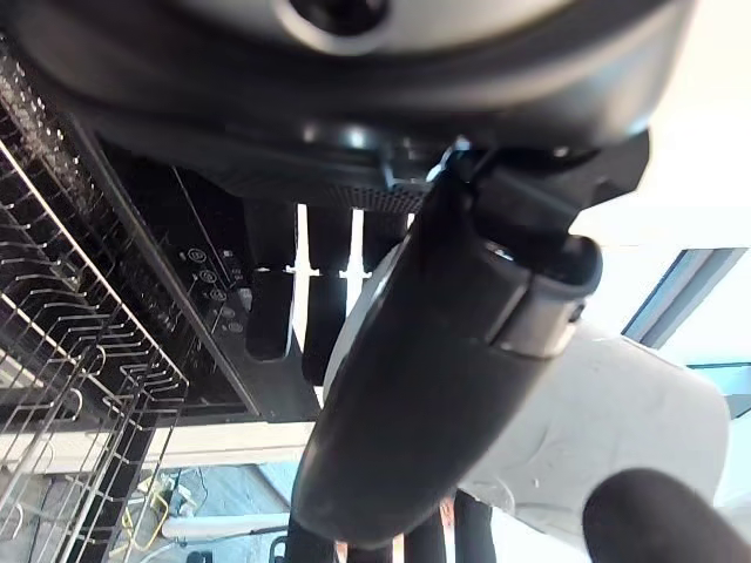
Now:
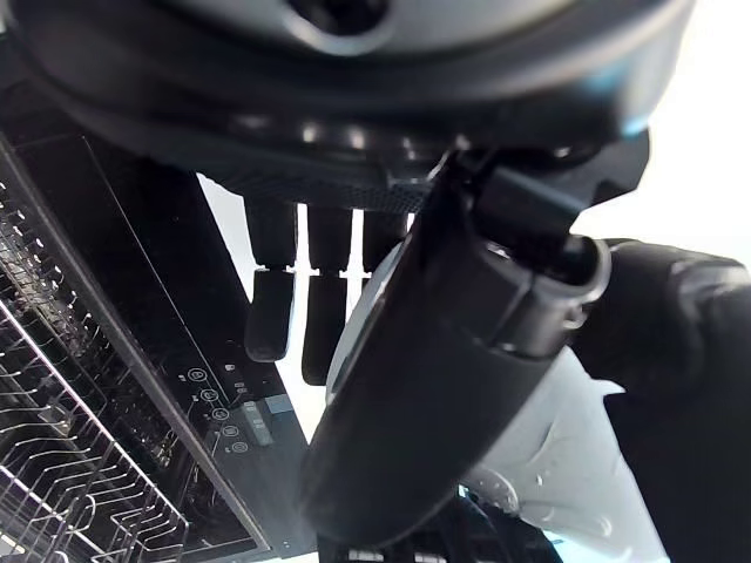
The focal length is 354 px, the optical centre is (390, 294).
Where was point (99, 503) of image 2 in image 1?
[109, 355]
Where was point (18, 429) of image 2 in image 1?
[31, 279]
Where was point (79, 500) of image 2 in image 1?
[90, 349]
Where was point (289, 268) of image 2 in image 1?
on the gripper
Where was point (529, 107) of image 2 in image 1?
on the gripper
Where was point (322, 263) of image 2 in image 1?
on the gripper
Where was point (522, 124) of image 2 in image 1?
on the gripper
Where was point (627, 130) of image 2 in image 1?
on the gripper
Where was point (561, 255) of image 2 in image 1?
on the gripper
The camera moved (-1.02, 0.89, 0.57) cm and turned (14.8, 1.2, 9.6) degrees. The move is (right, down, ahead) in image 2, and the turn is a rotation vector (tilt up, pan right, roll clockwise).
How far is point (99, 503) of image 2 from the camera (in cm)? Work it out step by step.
In image 1: (109, 355)
Lens distortion: small
With the camera's turn undone = (109, 355) rotated by (-14.8, -1.2, -9.6) degrees = (90, 512)
Disparity in x = 90 - 99 = -9 px, too small to triangulate
Depth ≈ 42.3 cm
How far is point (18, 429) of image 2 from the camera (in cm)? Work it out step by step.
In image 1: (31, 279)
Lens distortion: small
With the camera's turn undone = (31, 279) rotated by (-14.8, -1.2, -9.6) degrees = (9, 438)
Disparity in x = 9 - 18 = -9 px, too small to triangulate
Depth ≈ 35.7 cm
